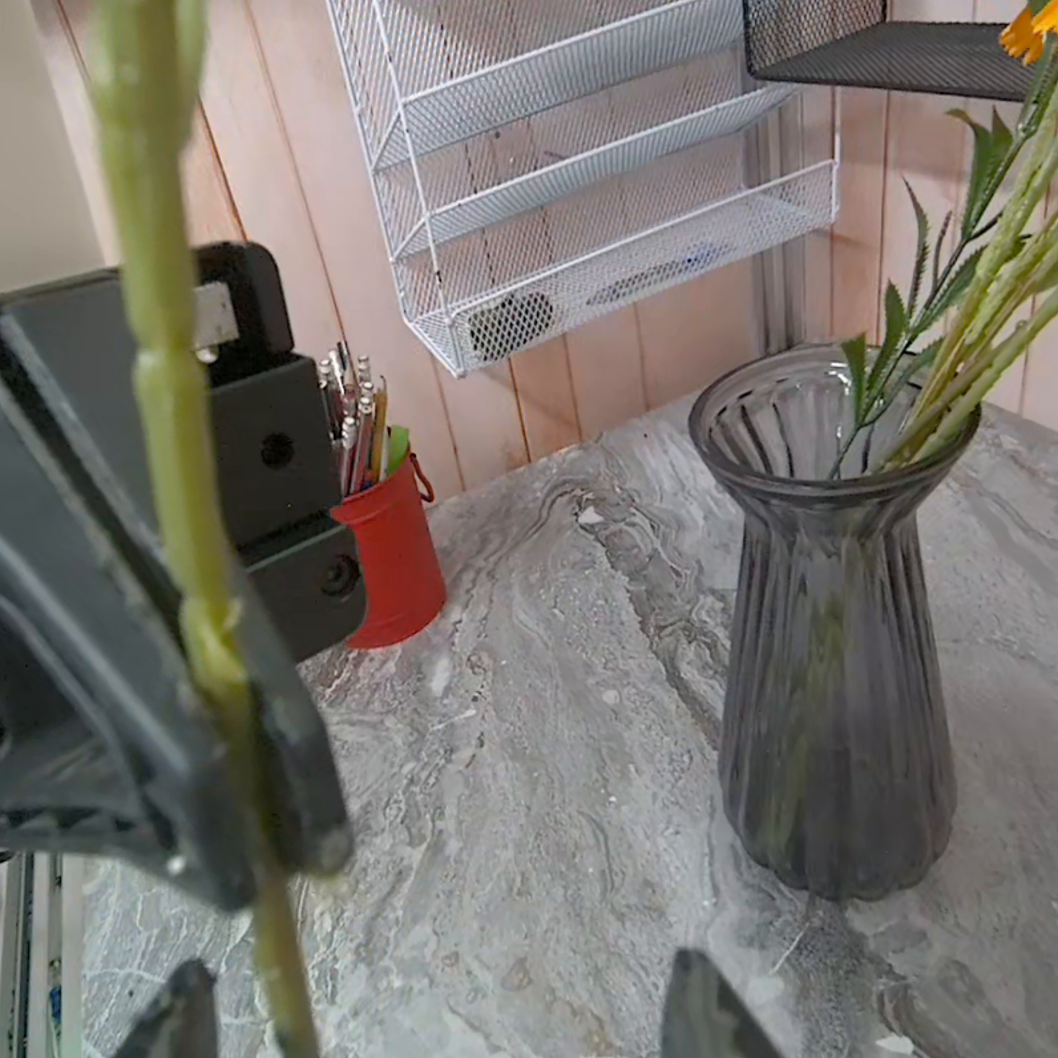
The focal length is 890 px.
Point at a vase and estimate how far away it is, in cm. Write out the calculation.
Location: (839, 795)
Endpoints: (806, 889), (837, 354)
Size in pixels = sqrt((837 - 806)^2 + (889 - 354)^2) = 536 px
Physical size ≈ 21.9 cm
Depth = focal length * physical size / size in pixels = 890 * 21.9 / 536 = 36.4 cm
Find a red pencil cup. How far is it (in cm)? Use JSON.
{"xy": [387, 513], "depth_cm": 58.4}
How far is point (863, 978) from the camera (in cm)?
37.7
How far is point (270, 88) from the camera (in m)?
0.64
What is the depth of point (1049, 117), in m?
0.27
